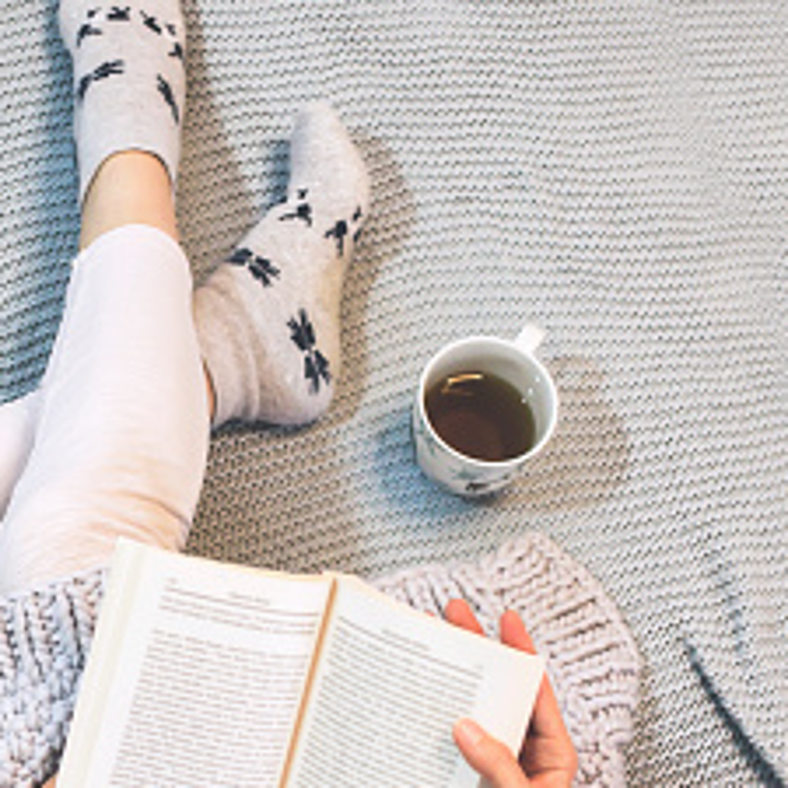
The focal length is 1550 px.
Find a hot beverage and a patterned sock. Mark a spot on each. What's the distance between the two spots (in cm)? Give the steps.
Hot beverage: at (481, 415), depth ≈ 103.2 cm
Patterned sock: at (288, 285), depth ≈ 106.6 cm
Difference across the image ≈ 15.5 cm
Depth difference = 106.6 - 103.2 = 3.4 cm
Straight-line distance = √(difference across the image² + depth difference²) = √(15.5² + 3.4²) = 15.9 cm
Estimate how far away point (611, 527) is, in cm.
105.7
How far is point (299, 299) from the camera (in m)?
1.064
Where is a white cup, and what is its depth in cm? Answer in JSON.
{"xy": [502, 369], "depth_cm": 101.7}
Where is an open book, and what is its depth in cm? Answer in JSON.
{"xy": [288, 751], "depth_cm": 84.2}
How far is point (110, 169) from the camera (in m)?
1.066
